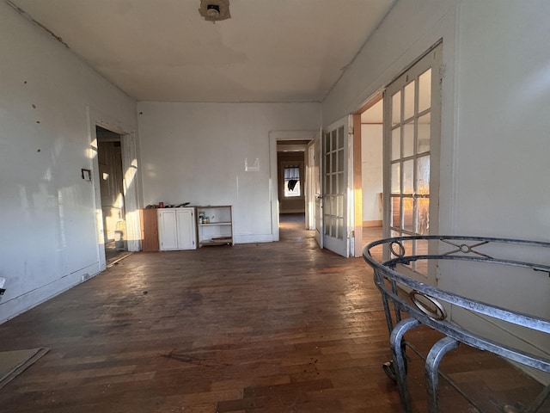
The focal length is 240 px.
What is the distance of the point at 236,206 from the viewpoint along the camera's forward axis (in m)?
4.89

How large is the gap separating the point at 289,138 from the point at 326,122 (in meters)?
0.80

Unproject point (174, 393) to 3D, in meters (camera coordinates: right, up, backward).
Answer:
(-0.53, -0.99, -1.28)

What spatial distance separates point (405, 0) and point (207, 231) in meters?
4.42

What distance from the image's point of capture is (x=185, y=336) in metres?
1.78

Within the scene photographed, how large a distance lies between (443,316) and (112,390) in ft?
5.61

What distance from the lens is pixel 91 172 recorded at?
3.17 meters

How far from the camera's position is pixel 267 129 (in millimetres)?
4820

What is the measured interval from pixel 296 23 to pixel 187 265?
10.8ft

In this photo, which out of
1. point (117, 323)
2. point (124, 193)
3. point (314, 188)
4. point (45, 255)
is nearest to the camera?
point (117, 323)

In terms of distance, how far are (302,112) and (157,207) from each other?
3.35 m

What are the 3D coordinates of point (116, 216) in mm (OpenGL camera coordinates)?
(-3176, -198, -4848)

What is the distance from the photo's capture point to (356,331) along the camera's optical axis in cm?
179

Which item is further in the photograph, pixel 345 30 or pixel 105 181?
pixel 105 181

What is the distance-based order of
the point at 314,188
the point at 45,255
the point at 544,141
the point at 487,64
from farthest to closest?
the point at 314,188 > the point at 45,255 > the point at 487,64 > the point at 544,141

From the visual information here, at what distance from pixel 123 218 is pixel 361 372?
188 inches

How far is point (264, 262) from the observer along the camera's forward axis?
11.6 feet

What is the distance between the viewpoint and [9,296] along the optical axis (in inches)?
80.8

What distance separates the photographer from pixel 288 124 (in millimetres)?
4840

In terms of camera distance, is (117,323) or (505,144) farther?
(117,323)

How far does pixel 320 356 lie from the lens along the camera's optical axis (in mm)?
1526

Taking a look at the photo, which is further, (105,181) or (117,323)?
(105,181)

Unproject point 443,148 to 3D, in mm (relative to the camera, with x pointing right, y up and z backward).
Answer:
(1249, 431, -1800)
